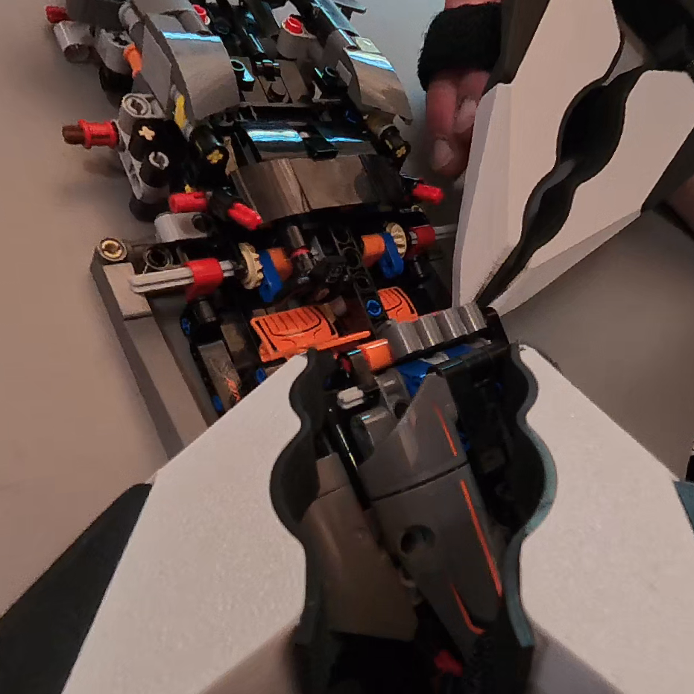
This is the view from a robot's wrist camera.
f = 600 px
Please report the distance between the lens and point (315, 119). Tell me briefly.
Answer: Looks like 18.7 centimetres.
Please report the distance between the lens and point (689, 219). Tell me briefly.
Answer: Looks like 34.5 centimetres.
Please report the distance between the lens and point (112, 203). Tell me briefly.
Answer: Looks like 19.3 centimetres.
Please report the distance between the lens and point (400, 297). Tell me briefly.
Answer: Looks like 18.7 centimetres.
Please report the distance between the lens and point (361, 21). Tell me briefly.
Answer: Looks like 28.3 centimetres.
Please report the distance between the lens and point (368, 75). Tell me briefly.
Answer: Looks like 19.0 centimetres.
